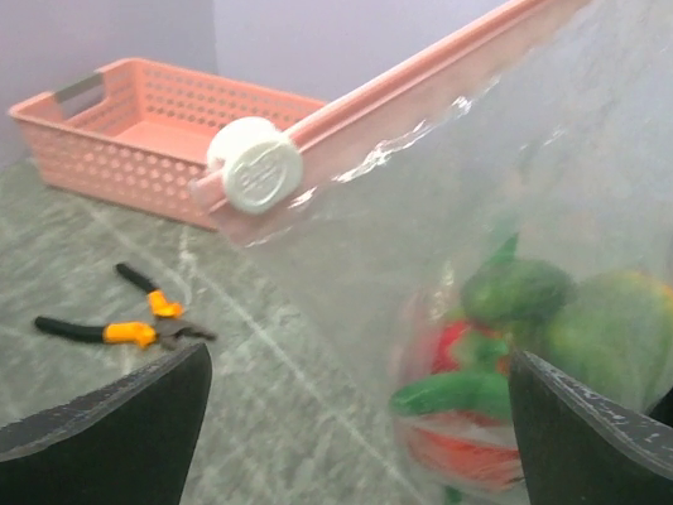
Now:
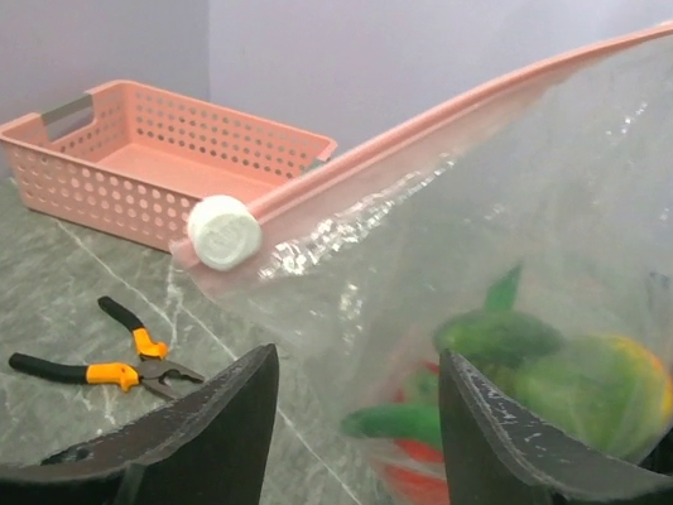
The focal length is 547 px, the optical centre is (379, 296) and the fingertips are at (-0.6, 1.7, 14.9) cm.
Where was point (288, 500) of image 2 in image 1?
[299, 444]
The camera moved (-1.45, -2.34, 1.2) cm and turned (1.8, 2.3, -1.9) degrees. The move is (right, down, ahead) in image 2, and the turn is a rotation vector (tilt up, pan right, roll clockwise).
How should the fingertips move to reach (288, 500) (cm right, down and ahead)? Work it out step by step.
Match in image 1: (299, 444)
Lens distortion: small
Corrected for the turn = (299, 444) rotated by (-1.8, -2.3, 1.9) degrees = (270, 461)
Shift in y = 461 − 500 = -39 px
Pixels from centre = 461 − 296 = 165 px
Depth = (focal length × move down − pixels from centre × move ahead) ÷ shift = (547 × (-2.34) − 165 × 1.2) ÷ (-39) = (-1279.98 − 198) ÷ (-39) = -1477.98 ÷ (-39) = 37.9 cm
Right of the camera = (x − centre x) × depth ÷ focal length = (288 − 379) × 37.9 ÷ 547 = -6.3 cm
Down from the camera = (y − centre y) × depth ÷ focal length = (500 − 296) × 37.9 ÷ 547 = 14.1 cm
From the fingertips = (right, down, depth) − fingertips = (-6.3, 14.1, 37.9) − (-0.6, 1.7, 14.9) = (-5.7, 12.4, 23.0) cm
Between the fingers? no
